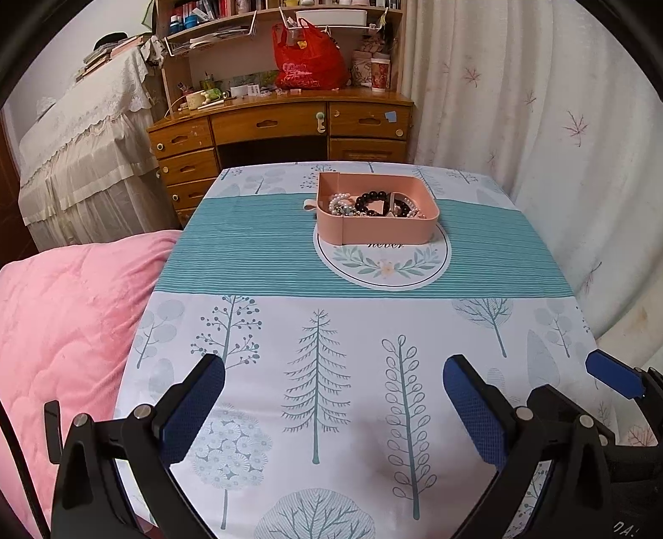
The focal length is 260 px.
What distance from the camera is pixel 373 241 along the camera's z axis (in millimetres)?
359

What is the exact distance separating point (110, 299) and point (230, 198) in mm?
386

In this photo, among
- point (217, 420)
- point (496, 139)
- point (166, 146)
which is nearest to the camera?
point (217, 420)

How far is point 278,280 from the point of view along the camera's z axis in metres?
0.320

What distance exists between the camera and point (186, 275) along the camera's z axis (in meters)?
0.328

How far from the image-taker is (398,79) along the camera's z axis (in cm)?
97.5

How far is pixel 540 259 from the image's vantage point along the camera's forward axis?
1.141 ft

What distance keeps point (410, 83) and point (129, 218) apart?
1.516m

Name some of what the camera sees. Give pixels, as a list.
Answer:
- dark bead bracelet (372, 196)
- white pearl strand (339, 202)

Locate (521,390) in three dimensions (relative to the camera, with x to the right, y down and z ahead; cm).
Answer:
(21.4, 13.1, 20.9)

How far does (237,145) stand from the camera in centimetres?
111.2

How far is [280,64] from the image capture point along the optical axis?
887 mm

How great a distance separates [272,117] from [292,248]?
2.705ft

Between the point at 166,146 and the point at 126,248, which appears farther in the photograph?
the point at 166,146

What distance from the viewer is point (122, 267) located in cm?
51.0

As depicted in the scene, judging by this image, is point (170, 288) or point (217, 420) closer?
point (217, 420)

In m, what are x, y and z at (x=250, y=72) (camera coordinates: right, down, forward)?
(-0.458, -1.141, 1.127)

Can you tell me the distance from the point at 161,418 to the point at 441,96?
97.1 centimetres
